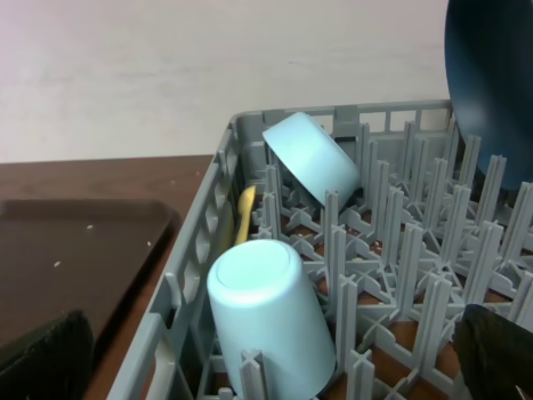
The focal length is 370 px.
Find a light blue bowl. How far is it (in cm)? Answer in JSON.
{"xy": [312, 156], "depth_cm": 34.9}
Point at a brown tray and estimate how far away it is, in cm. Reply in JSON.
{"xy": [27, 261], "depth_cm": 40.8}
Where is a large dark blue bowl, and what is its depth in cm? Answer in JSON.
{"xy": [525, 45], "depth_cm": 33.2}
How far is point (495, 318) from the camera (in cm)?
8.2
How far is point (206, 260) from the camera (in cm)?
28.8
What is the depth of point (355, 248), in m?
0.36
